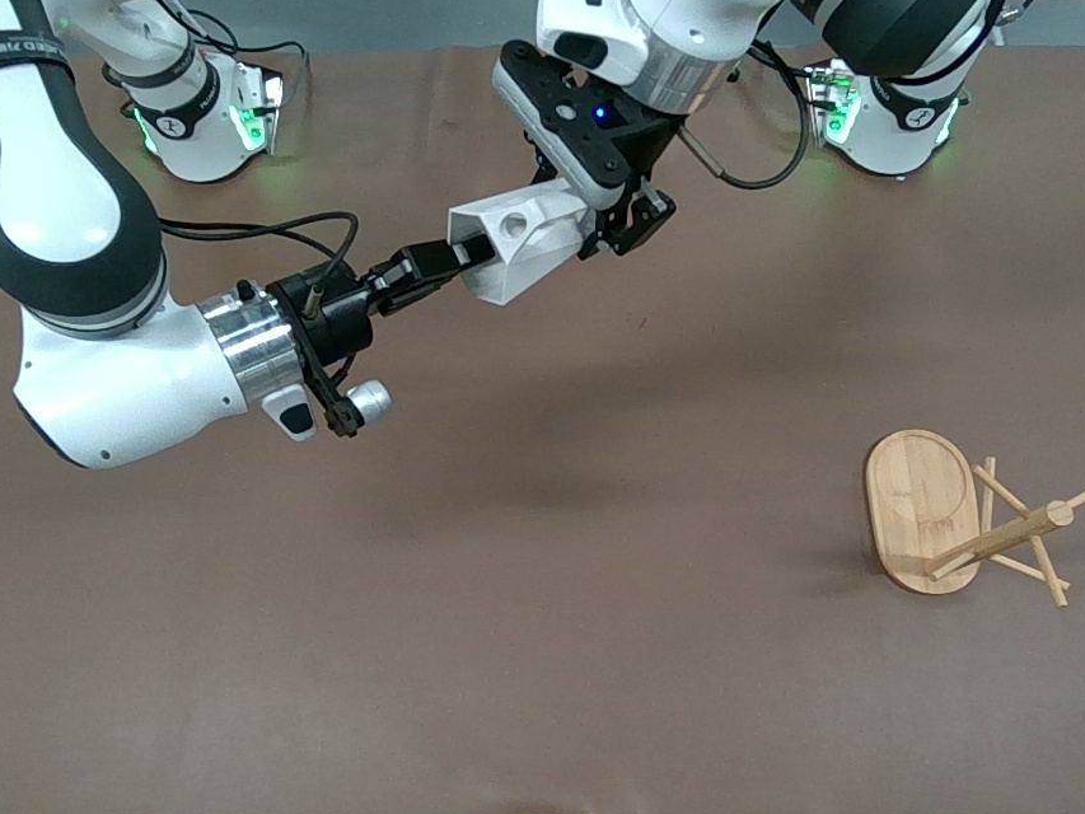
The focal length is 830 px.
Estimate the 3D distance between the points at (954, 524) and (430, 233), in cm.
84.2
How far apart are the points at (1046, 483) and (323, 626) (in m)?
0.970
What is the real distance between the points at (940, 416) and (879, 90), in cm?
46.7
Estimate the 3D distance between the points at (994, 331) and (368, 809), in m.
1.058
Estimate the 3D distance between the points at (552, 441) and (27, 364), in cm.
68.7
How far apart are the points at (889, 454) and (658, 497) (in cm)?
31.8
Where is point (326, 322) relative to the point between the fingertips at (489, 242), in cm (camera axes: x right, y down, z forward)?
-11.6, 8.0, -8.9
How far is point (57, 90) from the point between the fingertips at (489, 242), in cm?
32.6
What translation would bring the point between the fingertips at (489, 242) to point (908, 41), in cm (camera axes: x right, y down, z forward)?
25.9, -6.7, -22.2
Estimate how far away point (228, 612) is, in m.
1.070
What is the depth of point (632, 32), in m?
0.499
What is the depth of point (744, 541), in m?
1.083
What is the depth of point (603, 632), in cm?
104.9
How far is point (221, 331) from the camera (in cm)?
58.3
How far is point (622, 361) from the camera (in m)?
1.183
